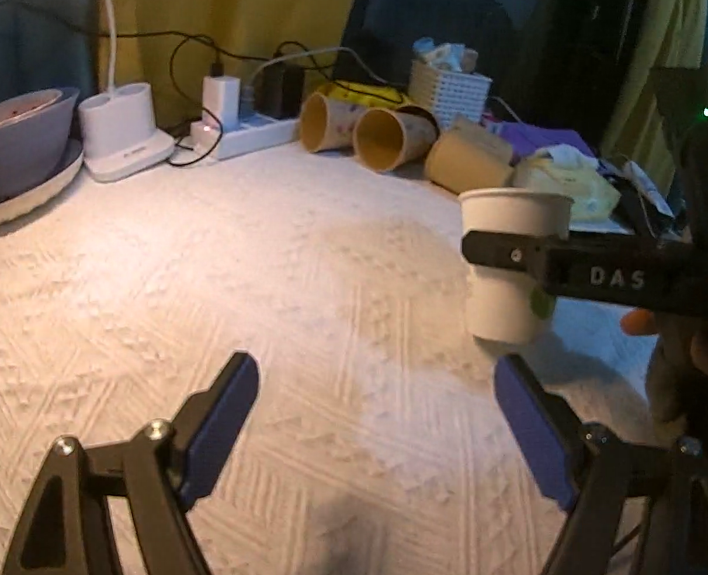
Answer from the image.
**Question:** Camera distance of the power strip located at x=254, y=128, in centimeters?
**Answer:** 37.0 cm, roughly.

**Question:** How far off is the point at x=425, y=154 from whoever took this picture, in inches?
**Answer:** Somewhere near 14.8 in.

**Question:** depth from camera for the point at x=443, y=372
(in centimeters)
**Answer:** I'd say 19.4 cm.

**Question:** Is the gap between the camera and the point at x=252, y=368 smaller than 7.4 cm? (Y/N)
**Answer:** N

